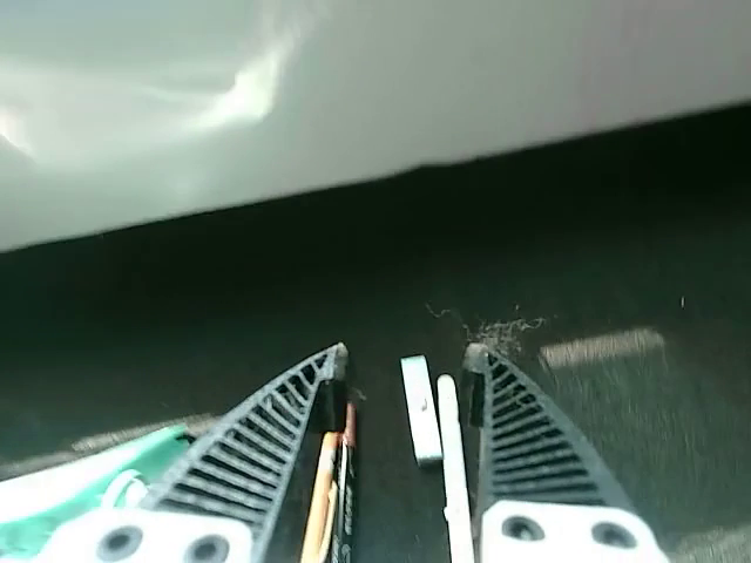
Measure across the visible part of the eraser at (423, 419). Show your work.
True size ≈ 7.3 cm
Endpoints: (413, 357), (430, 462)
Size in pixels = √((430 − 413)² + (462 − 357)²) = 106 px
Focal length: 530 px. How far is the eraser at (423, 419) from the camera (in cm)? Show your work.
Depth = focal length × true size / size in pixels = 530 × 7.3 / 106 = 36.5 cm
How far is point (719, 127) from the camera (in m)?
0.48
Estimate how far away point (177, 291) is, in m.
0.44
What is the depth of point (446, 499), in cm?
31.5
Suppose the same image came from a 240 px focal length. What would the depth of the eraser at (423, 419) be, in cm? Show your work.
Depth = focal length × true size / size in pixels = 240 × 7.3 / 106 = 16.5 cm
